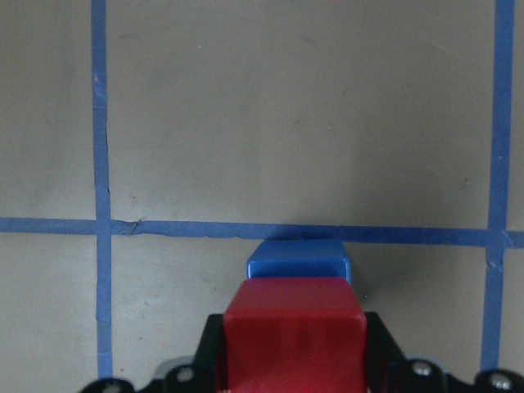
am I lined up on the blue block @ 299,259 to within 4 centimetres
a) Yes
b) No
a) Yes
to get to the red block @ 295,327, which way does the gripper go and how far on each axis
0.0 centimetres to the right, 1.2 centimetres up, 1.9 centimetres back.
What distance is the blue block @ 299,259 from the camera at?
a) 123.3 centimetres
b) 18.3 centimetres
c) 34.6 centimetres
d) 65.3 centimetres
b) 18.3 centimetres
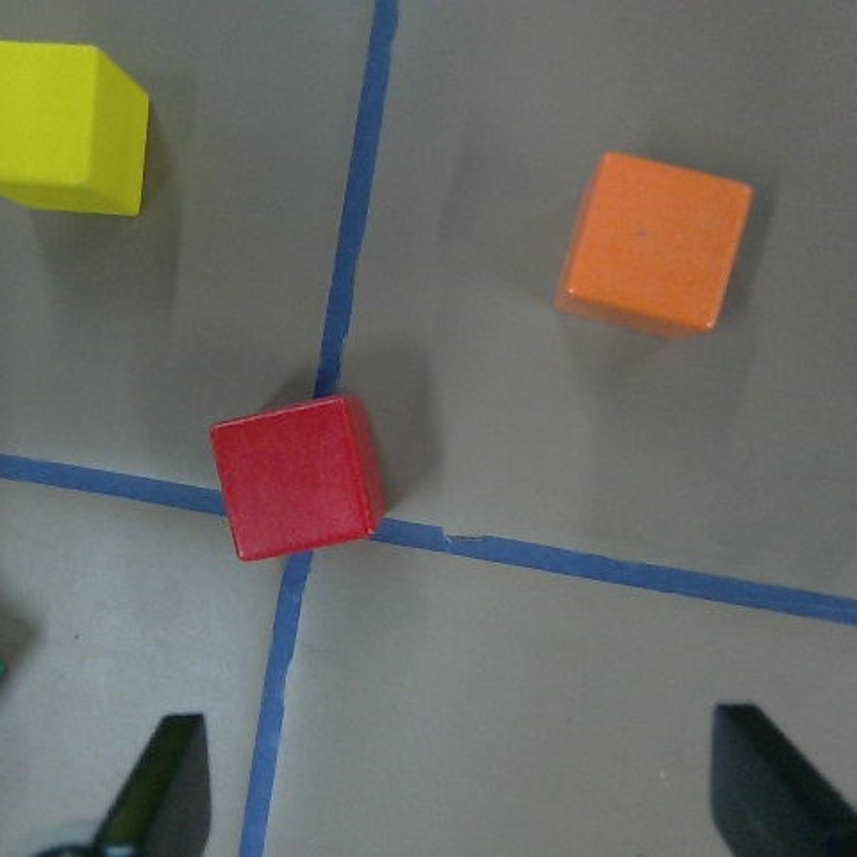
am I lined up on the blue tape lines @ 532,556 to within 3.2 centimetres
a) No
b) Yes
a) No
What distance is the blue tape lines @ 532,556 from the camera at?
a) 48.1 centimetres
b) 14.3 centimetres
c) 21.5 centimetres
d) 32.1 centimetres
d) 32.1 centimetres
